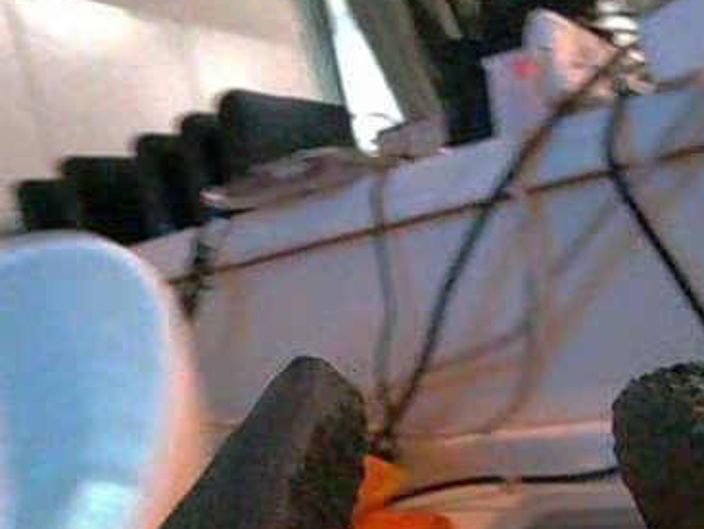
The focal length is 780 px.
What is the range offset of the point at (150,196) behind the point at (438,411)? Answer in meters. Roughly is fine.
0.22 metres
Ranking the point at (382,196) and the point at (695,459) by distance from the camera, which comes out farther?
the point at (382,196)
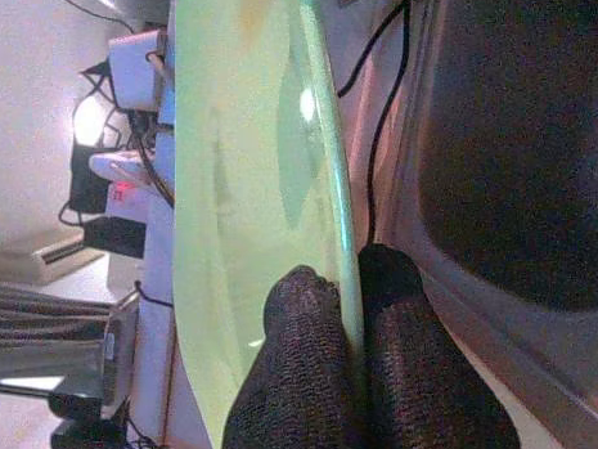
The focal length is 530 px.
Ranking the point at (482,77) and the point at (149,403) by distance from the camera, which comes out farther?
the point at (149,403)
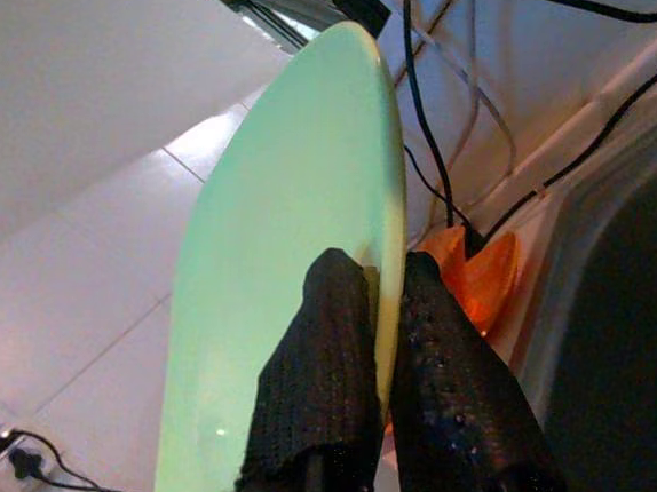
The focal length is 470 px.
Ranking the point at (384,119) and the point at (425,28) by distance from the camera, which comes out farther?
the point at (425,28)
